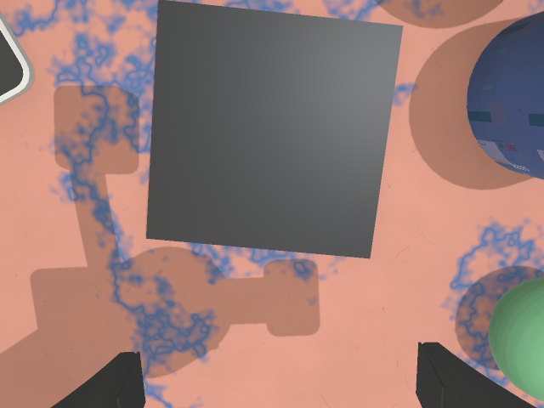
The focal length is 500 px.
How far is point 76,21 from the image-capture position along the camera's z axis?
228mm

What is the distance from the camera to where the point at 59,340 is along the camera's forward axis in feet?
0.845

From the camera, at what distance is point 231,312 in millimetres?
256

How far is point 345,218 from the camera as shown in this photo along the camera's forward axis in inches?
9.56

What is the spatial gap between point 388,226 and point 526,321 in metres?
0.073

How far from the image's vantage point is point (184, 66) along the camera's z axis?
22.8 cm

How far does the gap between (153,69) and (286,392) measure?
0.176 m

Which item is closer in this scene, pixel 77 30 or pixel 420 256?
pixel 77 30

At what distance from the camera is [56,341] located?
0.258m

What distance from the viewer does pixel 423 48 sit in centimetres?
23.3

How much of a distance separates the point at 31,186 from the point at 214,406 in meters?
0.146

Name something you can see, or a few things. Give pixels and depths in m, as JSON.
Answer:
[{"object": "tile", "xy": [269, 128], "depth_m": 0.234}]

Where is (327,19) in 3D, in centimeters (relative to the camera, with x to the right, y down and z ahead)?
(2.5, -8.2, 22.5)

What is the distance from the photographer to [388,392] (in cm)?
26.7

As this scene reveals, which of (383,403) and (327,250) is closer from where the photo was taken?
(327,250)

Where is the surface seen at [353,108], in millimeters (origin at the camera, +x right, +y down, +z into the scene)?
(38, -44, 233)

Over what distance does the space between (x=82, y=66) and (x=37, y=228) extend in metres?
0.081

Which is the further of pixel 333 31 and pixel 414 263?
pixel 414 263
